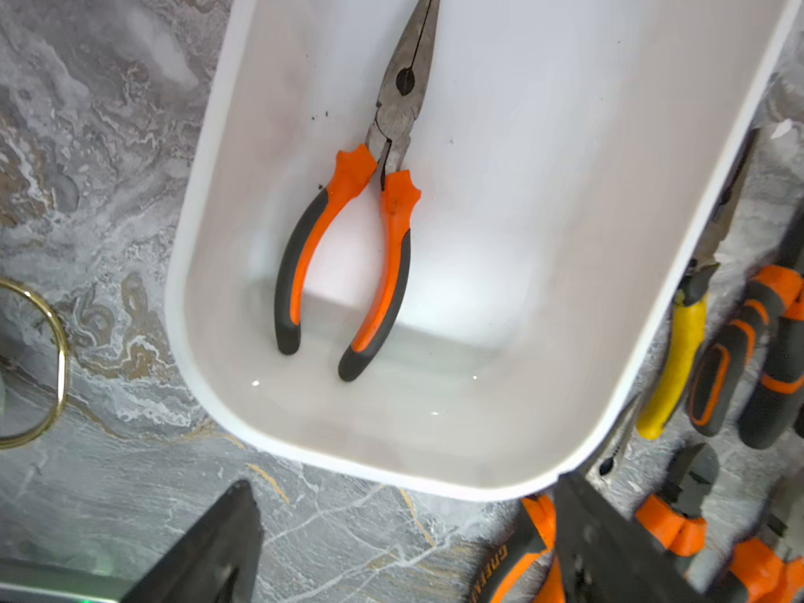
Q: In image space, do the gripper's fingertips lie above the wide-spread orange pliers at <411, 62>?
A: No
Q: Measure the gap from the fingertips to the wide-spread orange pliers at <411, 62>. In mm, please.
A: 146
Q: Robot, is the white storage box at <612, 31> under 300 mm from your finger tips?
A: Yes
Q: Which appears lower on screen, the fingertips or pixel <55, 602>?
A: Pixel <55, 602>
